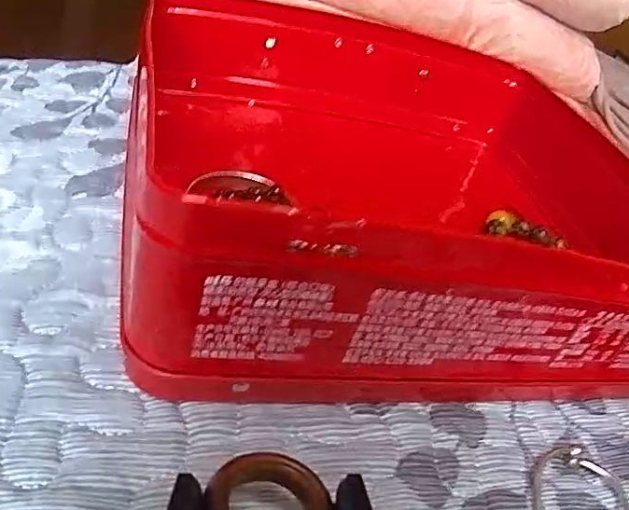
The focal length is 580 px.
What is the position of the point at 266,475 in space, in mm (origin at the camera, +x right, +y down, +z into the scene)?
(-10, 48, 119)

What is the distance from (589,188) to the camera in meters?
0.310

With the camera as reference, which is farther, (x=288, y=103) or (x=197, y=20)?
(x=288, y=103)

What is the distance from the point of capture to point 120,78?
1.096 ft

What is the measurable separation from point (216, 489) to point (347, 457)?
60 mm

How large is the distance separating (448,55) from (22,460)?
0.334m

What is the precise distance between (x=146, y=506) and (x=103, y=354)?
2.13 inches

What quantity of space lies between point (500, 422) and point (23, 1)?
7.966 feet

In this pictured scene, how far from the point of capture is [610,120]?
884 millimetres

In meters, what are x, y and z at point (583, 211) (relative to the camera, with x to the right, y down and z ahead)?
(0.159, -0.031, 0.315)

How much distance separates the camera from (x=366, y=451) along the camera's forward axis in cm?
16.7

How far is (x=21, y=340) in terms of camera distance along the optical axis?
0.161 metres

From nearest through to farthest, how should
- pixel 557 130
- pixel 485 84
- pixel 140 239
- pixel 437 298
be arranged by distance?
pixel 140 239 → pixel 437 298 → pixel 557 130 → pixel 485 84

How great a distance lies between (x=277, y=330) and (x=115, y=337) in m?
0.059

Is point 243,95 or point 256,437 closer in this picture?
point 256,437

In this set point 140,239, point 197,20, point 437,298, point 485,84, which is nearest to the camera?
point 140,239

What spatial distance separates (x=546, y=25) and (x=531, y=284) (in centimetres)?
89.3

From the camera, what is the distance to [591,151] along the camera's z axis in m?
0.309

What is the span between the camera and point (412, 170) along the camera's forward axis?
333mm

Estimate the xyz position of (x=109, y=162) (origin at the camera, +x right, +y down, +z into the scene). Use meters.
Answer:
(-0.094, -0.046, 0.255)

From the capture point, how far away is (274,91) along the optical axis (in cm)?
34.5

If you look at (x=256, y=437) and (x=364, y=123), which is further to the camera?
(x=364, y=123)

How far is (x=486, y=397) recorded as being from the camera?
195 millimetres
